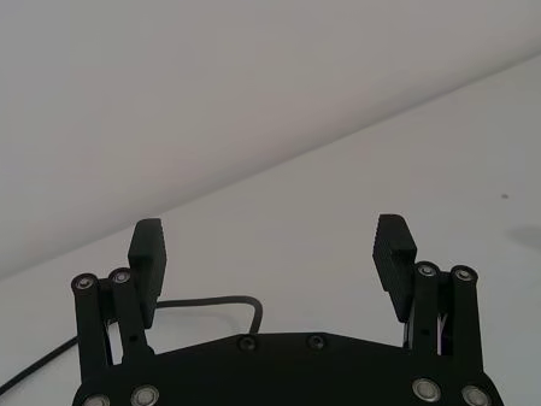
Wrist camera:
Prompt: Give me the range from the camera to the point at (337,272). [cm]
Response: The depth is 37.5 centimeters.

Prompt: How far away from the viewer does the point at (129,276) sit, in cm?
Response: Roughly 15.1 centimeters.

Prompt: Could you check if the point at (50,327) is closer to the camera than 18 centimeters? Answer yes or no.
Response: no

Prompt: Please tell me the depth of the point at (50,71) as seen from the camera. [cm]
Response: That's 35.8 centimeters.

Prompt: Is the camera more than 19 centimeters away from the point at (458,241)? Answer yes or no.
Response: yes

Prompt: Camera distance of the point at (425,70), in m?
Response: Approximately 0.561 meters.

